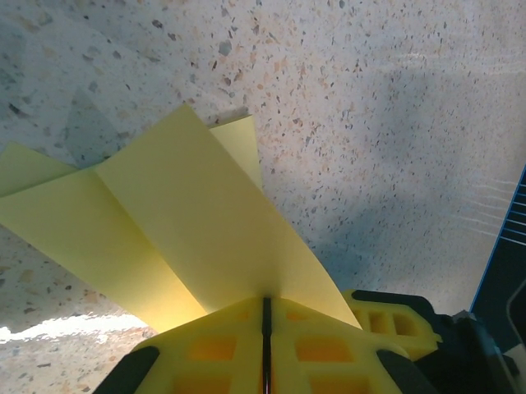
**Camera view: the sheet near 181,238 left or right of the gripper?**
left

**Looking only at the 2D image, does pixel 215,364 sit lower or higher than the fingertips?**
lower

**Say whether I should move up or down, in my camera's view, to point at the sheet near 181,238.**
up

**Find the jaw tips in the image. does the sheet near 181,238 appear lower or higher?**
higher

